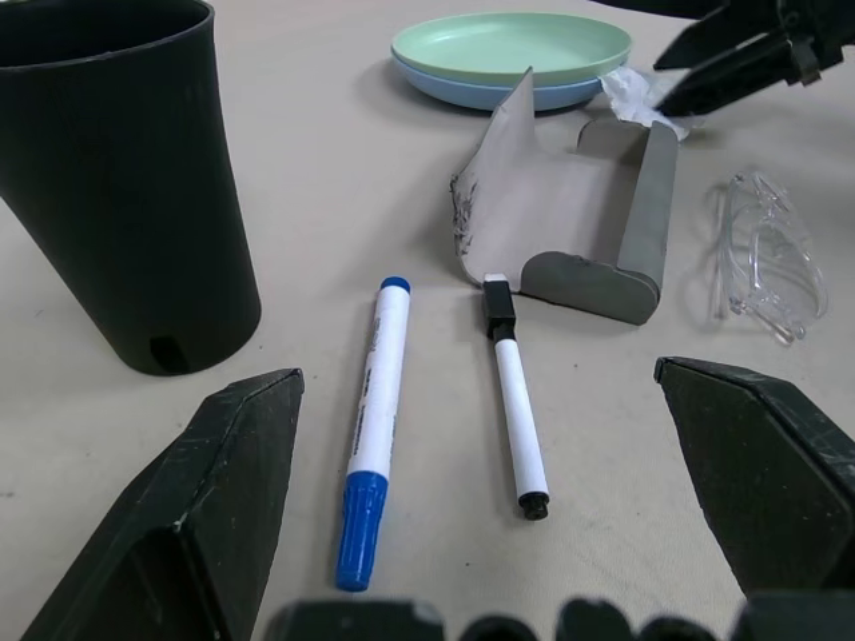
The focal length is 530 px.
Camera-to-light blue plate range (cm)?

around 33.0 centimeters

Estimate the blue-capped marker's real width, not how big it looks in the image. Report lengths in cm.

around 1.1 centimeters

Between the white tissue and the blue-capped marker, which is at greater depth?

the white tissue

